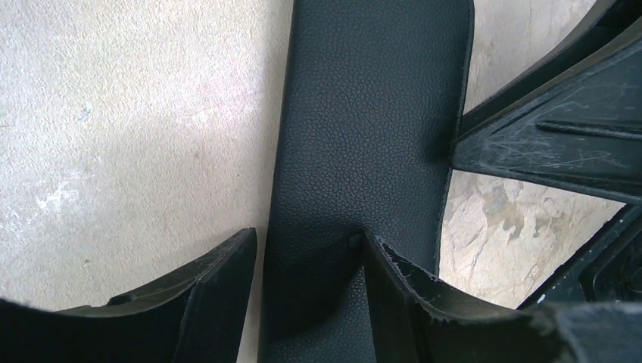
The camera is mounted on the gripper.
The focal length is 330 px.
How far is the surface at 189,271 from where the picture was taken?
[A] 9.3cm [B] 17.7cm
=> A
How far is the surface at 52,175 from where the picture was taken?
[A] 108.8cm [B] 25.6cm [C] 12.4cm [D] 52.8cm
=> C
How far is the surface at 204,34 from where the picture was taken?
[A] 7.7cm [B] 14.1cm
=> B
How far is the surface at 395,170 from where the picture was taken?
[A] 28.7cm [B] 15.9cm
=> B
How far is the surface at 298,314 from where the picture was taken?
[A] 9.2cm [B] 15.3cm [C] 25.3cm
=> B
